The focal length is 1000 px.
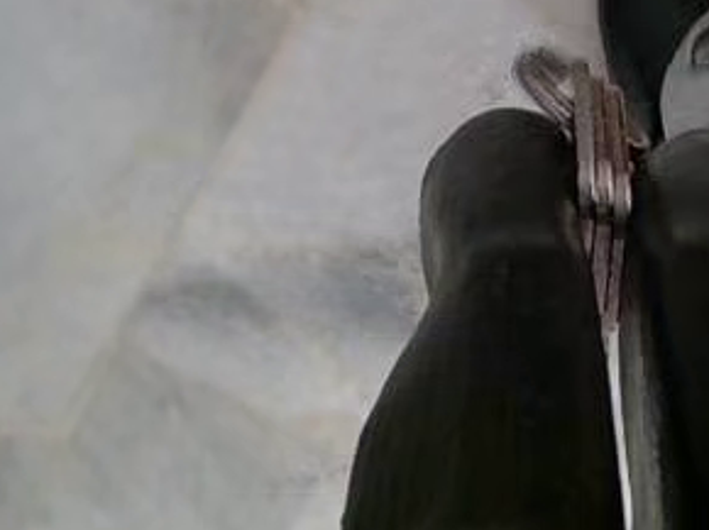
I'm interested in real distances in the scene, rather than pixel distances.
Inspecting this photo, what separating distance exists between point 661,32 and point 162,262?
35.3 cm

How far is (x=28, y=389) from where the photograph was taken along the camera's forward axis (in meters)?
0.73

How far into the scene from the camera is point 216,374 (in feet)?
2.28

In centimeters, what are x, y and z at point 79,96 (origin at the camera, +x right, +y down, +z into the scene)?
(-17.6, -11.1, 66.8)

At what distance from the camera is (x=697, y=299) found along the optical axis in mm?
69

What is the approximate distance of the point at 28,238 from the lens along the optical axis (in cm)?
70.0

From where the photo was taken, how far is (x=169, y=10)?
2.100 ft

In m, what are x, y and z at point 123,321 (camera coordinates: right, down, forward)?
(-0.151, 0.035, 0.699)

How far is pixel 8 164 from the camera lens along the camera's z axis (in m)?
0.69

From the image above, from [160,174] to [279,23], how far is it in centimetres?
12.7

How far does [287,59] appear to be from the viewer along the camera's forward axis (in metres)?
0.63

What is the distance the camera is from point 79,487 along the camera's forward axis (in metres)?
0.74

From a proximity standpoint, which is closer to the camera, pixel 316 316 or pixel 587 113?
pixel 587 113

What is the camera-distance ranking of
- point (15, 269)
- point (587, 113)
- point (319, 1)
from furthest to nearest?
point (15, 269) → point (319, 1) → point (587, 113)

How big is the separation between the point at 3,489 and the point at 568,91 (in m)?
0.72

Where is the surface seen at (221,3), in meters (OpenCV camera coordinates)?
(-0.084, -0.165, 0.631)

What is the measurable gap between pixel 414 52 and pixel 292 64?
0.08m

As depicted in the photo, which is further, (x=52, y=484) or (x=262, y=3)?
(x=52, y=484)

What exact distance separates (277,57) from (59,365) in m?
0.26

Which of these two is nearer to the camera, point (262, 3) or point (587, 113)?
point (587, 113)

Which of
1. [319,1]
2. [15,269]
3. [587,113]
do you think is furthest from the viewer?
[15,269]

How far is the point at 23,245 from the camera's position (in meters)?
0.70

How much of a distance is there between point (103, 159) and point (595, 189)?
62.1cm
